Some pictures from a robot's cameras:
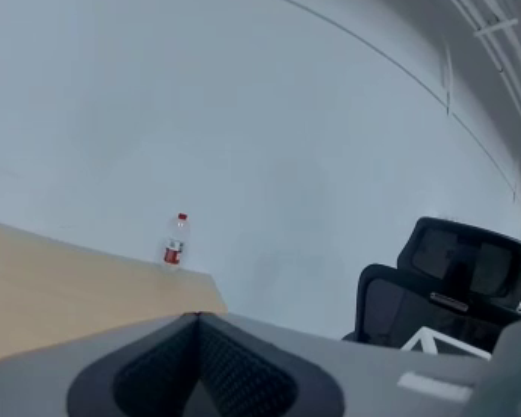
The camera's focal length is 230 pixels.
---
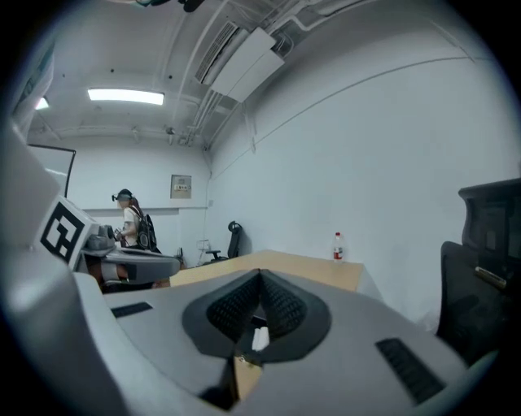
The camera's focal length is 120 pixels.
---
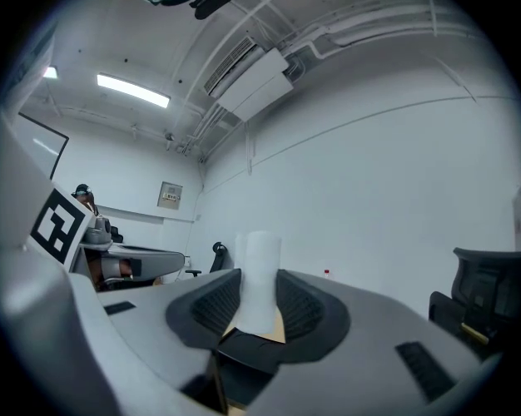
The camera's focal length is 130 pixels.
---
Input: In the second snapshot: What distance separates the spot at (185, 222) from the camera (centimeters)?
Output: 240.8
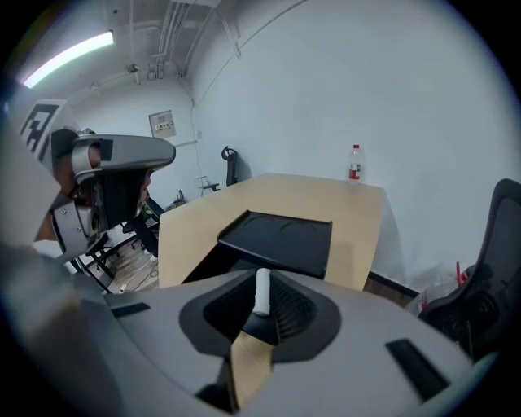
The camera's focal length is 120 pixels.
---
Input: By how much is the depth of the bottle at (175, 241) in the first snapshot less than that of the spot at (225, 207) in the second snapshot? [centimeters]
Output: 136.0
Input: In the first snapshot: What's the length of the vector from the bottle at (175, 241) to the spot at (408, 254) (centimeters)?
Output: 74.8
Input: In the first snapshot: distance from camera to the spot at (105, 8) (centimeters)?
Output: 62.5
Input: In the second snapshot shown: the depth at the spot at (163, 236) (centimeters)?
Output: 212.3
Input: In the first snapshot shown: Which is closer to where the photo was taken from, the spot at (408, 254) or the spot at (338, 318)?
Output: spot at (408, 254)
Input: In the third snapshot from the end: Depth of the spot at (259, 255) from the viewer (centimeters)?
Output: 116.7
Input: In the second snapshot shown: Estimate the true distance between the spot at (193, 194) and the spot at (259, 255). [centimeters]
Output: 220.1
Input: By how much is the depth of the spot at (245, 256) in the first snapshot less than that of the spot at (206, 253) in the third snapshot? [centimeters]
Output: 103.4
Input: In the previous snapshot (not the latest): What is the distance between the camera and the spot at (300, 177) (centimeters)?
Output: 112.0
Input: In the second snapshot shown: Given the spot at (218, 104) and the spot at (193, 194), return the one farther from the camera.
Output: spot at (193, 194)
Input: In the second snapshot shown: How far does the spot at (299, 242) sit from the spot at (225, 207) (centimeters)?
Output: 150.3
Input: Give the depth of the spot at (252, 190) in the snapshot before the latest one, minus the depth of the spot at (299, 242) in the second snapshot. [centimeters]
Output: 47.3
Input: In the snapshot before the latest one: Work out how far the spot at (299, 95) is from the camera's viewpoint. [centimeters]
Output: 132.9
